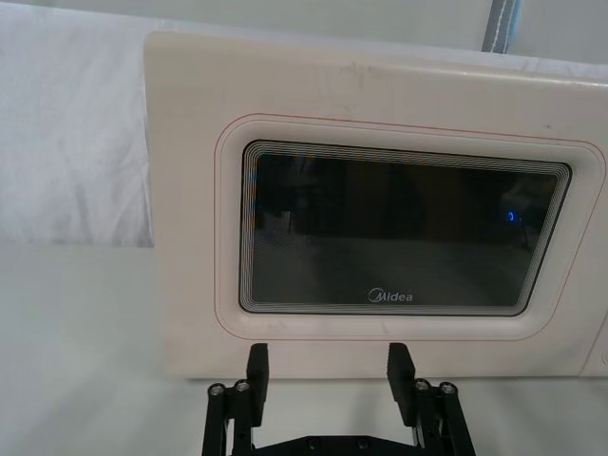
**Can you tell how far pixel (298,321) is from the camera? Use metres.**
Depth: 0.277 metres.

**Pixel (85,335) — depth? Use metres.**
I'd say 0.346 metres.

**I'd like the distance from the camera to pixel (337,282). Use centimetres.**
Approximately 27.3 centimetres.

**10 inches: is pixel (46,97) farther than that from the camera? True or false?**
true

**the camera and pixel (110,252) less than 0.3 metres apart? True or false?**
false

